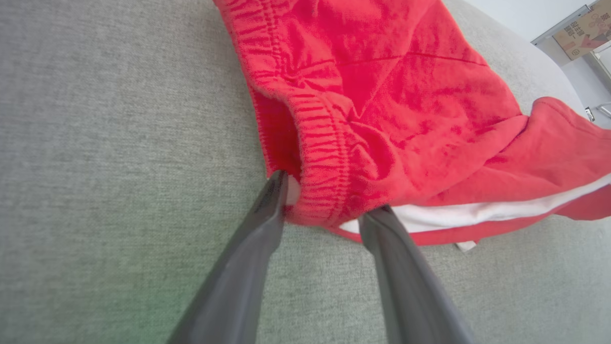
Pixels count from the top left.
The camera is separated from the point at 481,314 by 165 millimeters.
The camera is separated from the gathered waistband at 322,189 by 89 millimeters.
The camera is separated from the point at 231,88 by 125 millimeters.
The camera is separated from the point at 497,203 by 152 millimeters.
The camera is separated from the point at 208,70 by 123 millimeters.
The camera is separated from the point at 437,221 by 140 millimeters.
